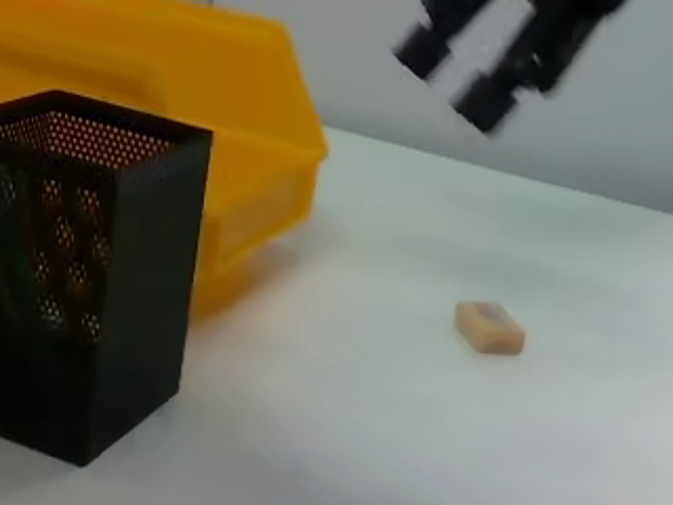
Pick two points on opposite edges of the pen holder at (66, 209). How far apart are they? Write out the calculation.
True size ≈ 13.4 cm
Edges: (35, 450), (80, 97)
Apparent size = sqrt((80 - 35)^2 + (450 - 97)^2) = 356 px
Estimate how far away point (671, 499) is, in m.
0.485
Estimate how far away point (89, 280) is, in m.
0.429
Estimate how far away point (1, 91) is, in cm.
56.9
